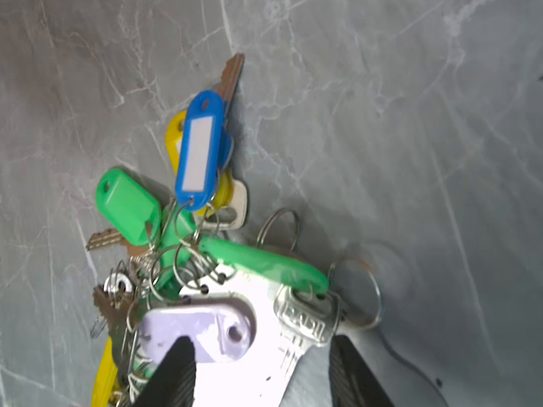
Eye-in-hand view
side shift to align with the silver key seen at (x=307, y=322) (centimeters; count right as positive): +1.8
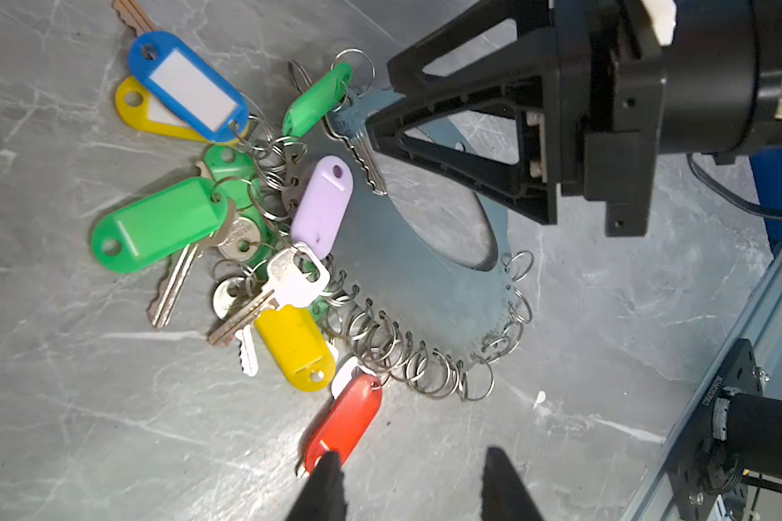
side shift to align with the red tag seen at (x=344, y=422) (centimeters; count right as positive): -3.0
